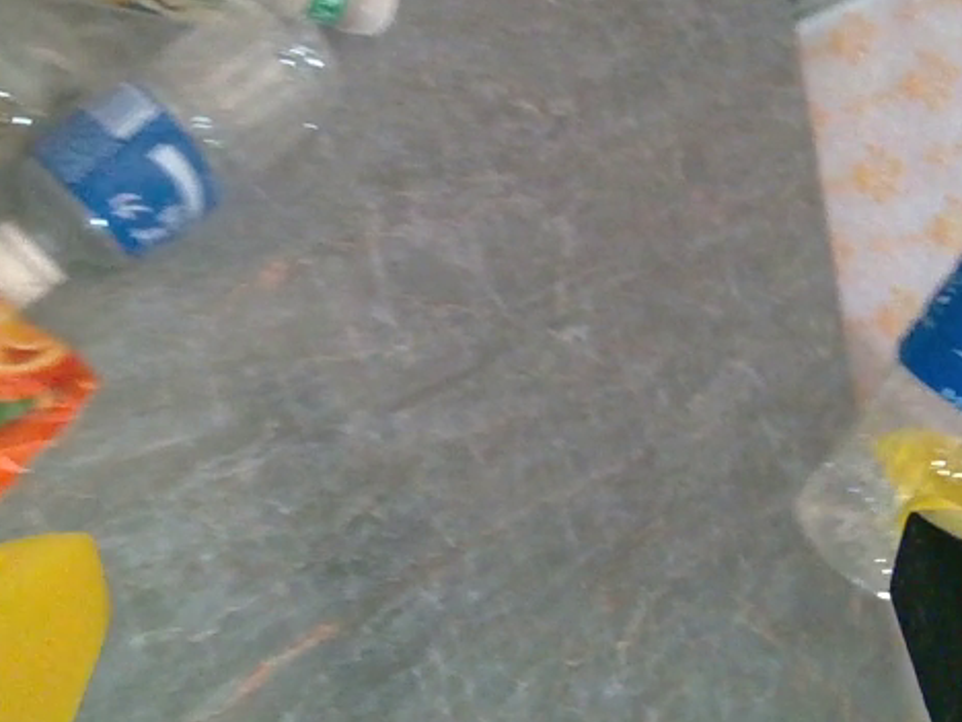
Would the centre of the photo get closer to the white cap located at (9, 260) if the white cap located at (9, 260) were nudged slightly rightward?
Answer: Yes
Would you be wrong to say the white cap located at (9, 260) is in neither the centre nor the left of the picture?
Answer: Yes
